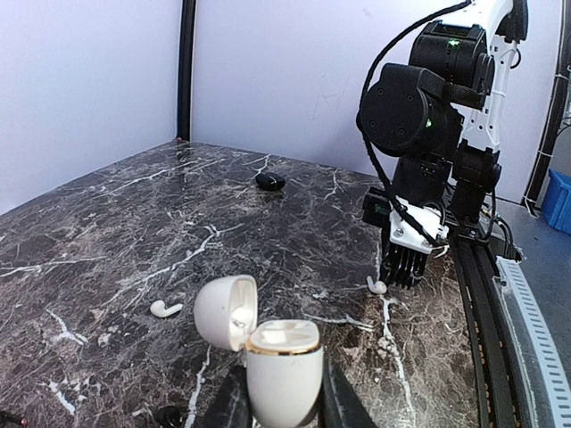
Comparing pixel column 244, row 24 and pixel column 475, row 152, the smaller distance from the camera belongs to pixel column 475, row 152.
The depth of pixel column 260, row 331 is 0.085 m.
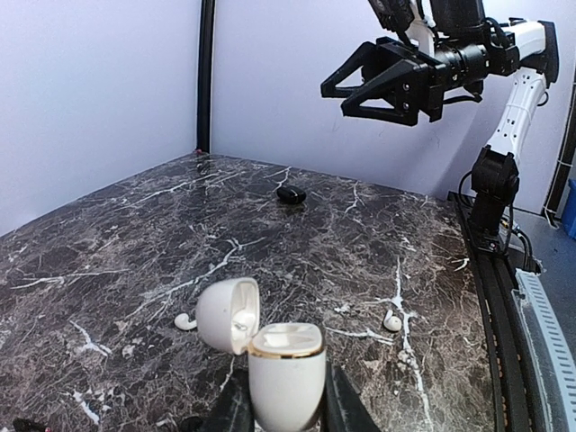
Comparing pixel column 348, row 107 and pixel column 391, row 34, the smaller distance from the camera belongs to pixel column 348, row 107.
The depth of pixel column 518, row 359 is 0.242 m.
